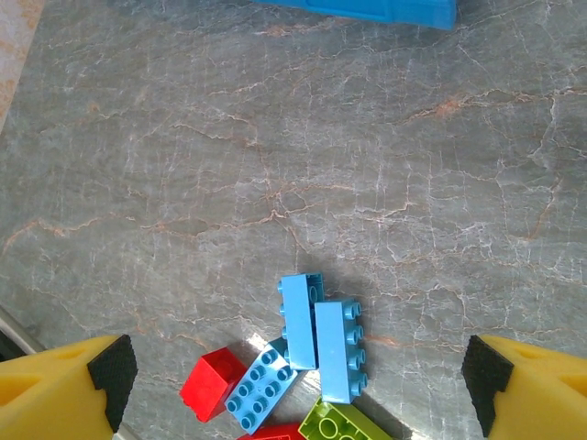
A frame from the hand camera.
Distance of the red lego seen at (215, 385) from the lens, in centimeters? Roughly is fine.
27 centimeters
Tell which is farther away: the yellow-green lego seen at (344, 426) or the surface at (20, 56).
the surface at (20, 56)
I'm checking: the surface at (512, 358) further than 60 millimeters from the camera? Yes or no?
yes
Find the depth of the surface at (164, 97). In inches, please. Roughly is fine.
14 inches
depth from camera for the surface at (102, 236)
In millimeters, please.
380 millimeters
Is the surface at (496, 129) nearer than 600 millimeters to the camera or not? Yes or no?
yes
